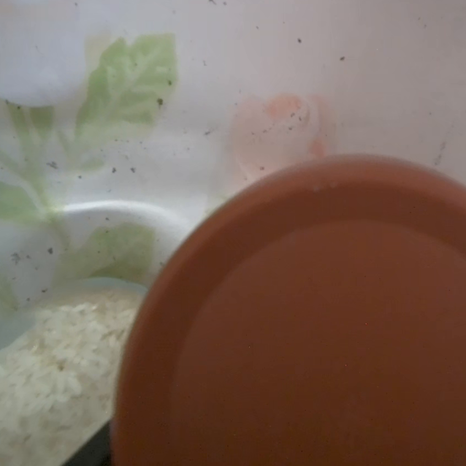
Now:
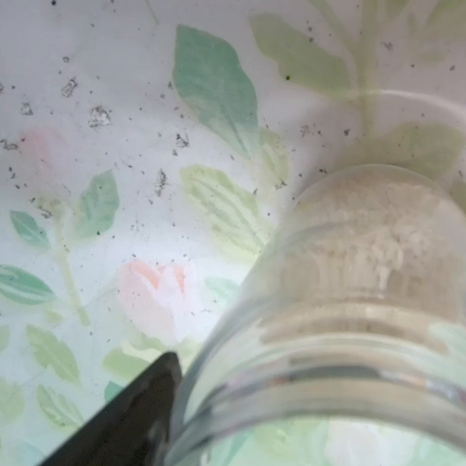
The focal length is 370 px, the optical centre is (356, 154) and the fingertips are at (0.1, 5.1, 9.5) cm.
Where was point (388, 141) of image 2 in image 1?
[88, 251]
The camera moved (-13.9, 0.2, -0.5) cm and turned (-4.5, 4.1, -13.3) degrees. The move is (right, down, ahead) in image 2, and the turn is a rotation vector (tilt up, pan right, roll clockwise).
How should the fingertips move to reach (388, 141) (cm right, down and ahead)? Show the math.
Match in image 1: (88, 251)
Lens distortion: small
Corrected for the turn = (88, 251) rotated by (4.5, -4.1, 13.3) degrees = (36, 156)
Disparity in x = 36 − 388 = -352 px
Pixels from centre = 36 − 356 = -320 px
Depth = (focal length × move right − pixels from centre × move ahead) / disparity = (370 × (-13.9) − (-320) × (-0.5)) / (-352) = (-5143 − 160) / (-352) = -5303 / (-352) = 15.1 cm
Right of the camera = (x − centre x) × depth / focal length = (388 − 356) × 15.1 / 370 = 1.3 cm
Down from the camera = (y − centre y) × depth / focal length = (141 − 154) × 15.1 / 370 = -0.5 cm
Offset = (right, down, depth) − fingertips = (1.3, -0.5, 15.1) − (0.1, 5.1, 9.5) = (1.2, -5.6, 5.6) cm
Between the fingers? no
